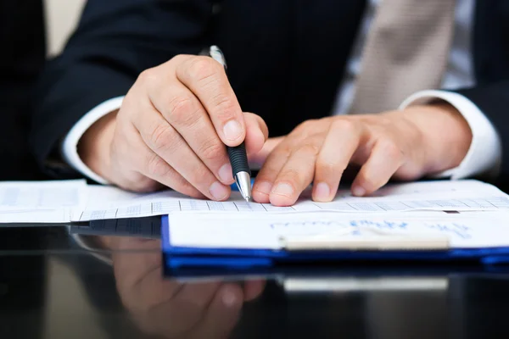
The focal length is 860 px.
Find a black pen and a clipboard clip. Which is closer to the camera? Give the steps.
Black pen: at (239, 149), depth ≈ 68.7 cm
Clipboard clip: at (364, 241), depth ≈ 56.7 cm
Compare the depths: 56.7 < 68.7
Closer: clipboard clip
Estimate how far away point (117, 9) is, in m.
1.010
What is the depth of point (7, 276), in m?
0.558
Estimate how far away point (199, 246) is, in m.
0.567
